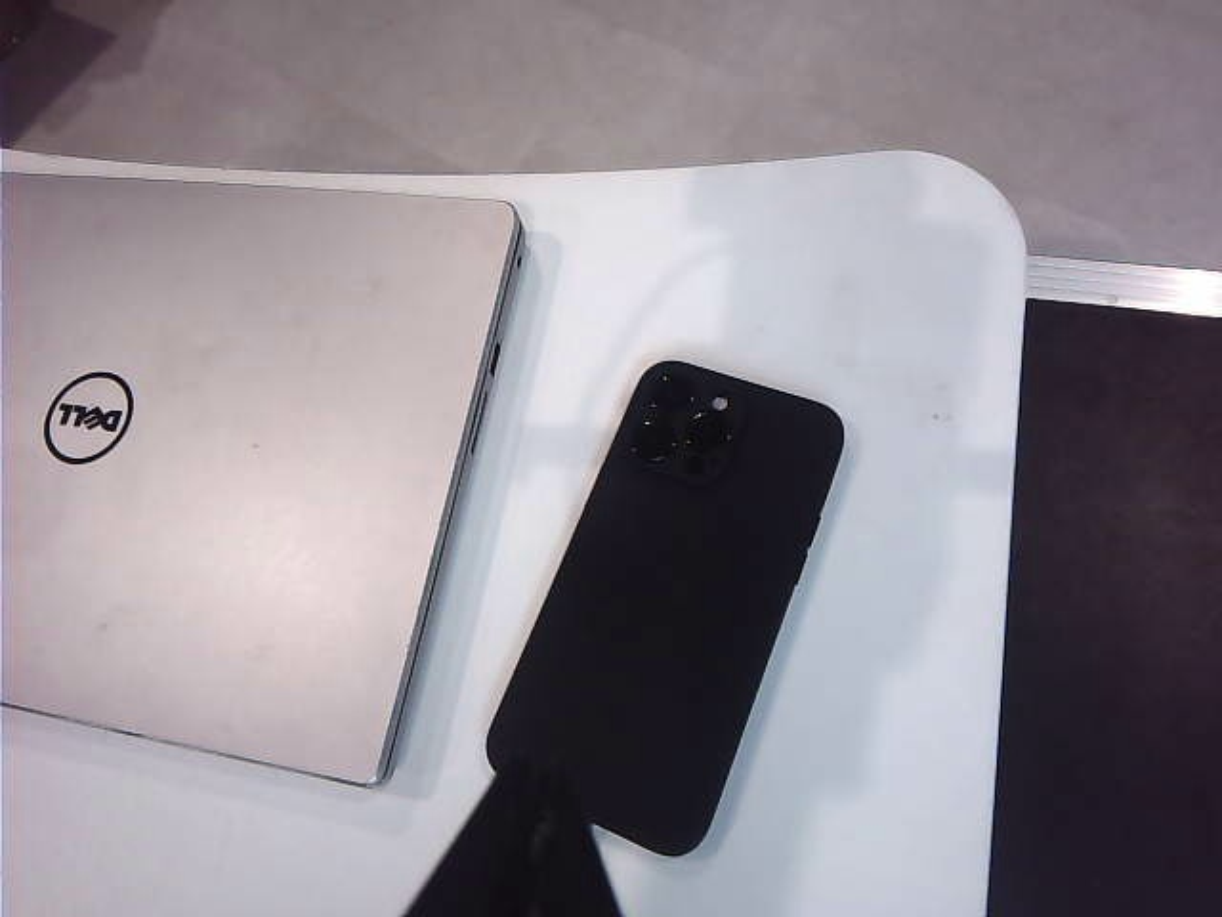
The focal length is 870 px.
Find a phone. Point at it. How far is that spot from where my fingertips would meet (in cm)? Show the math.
Where the fingertips would meet: pixel (541, 793), depth ≈ 9.6 cm
Phone: pixel (665, 604), depth ≈ 30.0 cm
Ahead = object depth - fingertip depth = 30.0 - 9.6 = 20.4 cm
Right of the fingertips ≈ 2.4 cm
Down from the fingertips ≈ 1.4 cm
Total distance = sqrt(ahead^2 + right^2 + down^2) = sqrt(20.4^2 + 2.4^2 + 1.4^2) = 20.6 cm
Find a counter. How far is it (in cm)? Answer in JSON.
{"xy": [841, 270], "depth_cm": 33.9}
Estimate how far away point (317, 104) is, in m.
1.327
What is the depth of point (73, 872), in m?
0.315
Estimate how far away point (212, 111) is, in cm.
136.4
